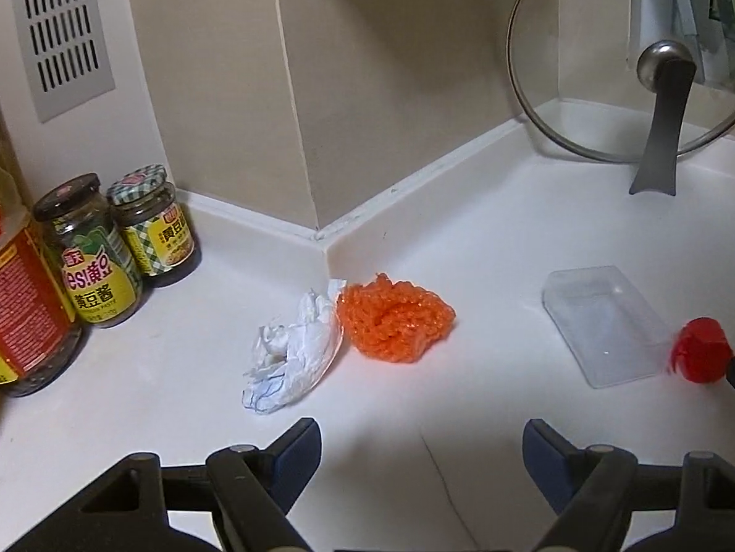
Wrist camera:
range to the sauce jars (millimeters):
327
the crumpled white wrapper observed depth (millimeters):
258
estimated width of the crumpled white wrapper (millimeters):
46
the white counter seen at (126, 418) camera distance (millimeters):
261
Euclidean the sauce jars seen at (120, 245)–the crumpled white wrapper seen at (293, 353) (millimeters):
210
